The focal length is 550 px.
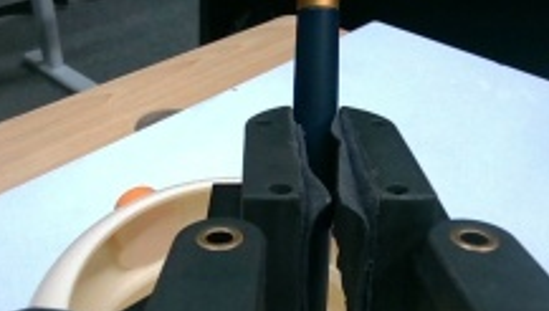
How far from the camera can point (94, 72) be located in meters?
1.825

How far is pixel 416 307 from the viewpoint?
3.18 inches

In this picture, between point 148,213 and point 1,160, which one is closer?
point 148,213

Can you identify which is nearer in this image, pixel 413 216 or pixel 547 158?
pixel 413 216

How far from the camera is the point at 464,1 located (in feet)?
2.351

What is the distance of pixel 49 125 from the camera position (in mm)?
391

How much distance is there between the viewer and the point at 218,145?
34.9 cm

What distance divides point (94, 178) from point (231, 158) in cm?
8.1

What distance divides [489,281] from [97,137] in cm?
35.0

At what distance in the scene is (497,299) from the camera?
6.3cm

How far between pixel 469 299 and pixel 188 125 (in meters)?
0.315

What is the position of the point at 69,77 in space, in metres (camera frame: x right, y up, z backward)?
(-0.635, 0.242, -1.718)

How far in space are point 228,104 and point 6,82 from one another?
5.245ft

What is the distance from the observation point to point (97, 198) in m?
0.298

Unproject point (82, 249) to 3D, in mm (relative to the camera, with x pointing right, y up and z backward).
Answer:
(-47, -23, -132)

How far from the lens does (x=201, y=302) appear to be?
0.063 metres

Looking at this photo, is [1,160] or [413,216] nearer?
[413,216]
